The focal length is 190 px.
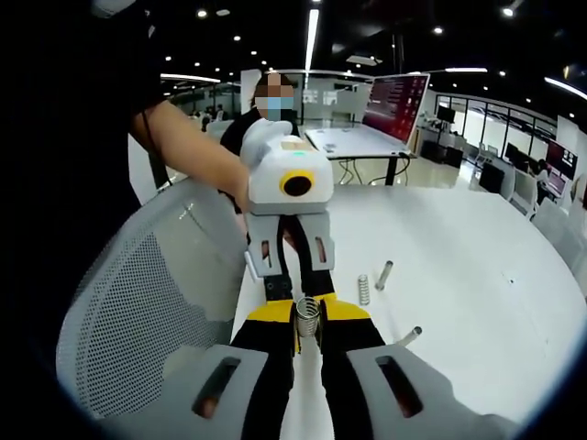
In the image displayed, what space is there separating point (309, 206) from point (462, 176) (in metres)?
5.18

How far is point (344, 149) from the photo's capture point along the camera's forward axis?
0.48 meters

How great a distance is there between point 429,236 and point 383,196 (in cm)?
21.3

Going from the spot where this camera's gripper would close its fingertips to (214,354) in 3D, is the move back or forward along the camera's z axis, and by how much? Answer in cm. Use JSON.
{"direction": "back", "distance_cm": 7.4}

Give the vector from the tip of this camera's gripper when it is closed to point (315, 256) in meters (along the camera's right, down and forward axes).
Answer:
(0.009, -0.025, 0.048)

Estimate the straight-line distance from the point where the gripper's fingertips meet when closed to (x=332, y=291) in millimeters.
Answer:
42

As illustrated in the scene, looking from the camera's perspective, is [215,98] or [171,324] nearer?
[171,324]

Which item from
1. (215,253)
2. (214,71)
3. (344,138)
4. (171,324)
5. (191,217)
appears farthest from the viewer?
(214,71)

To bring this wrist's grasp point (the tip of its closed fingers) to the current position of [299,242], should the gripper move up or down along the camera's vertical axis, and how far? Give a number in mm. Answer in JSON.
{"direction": "up", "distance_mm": 35}

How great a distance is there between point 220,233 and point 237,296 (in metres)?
0.11

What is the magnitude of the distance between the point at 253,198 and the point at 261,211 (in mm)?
16

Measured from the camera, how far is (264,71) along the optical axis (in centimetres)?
456.8

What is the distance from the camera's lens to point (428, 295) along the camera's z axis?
26.1 cm

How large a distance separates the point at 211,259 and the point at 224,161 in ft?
0.49

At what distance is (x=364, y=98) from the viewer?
4.63m

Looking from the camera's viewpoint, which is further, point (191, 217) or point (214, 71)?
point (214, 71)

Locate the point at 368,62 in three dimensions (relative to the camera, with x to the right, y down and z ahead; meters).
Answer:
(1.847, -4.236, 3.914)

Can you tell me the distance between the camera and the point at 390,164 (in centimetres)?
69.9

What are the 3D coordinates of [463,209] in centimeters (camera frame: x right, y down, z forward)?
(57.3, -2.3, 51.2)

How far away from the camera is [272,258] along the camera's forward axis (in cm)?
16.5

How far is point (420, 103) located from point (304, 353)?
59.9cm

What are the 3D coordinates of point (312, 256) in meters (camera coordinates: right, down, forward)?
(0.010, 0.036, 0.173)

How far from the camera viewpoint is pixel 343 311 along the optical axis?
0.09 metres

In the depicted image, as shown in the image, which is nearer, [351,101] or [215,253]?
[215,253]

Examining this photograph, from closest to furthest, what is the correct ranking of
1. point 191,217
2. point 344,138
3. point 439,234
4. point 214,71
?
1. point 191,217
2. point 439,234
3. point 344,138
4. point 214,71

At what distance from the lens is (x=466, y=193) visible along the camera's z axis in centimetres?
63.1

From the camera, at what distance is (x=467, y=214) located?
19.06 inches
